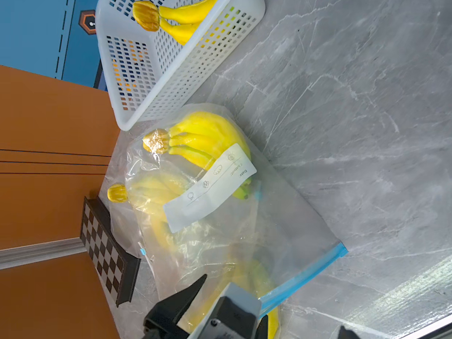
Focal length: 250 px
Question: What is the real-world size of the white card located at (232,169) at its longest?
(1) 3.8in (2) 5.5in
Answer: 2

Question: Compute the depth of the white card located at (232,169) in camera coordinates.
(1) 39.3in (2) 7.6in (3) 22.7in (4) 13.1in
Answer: 4

